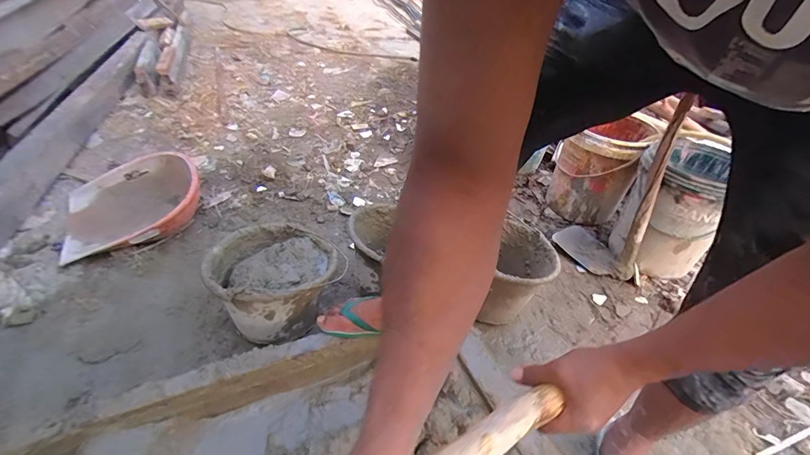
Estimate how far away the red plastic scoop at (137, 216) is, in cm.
119.9
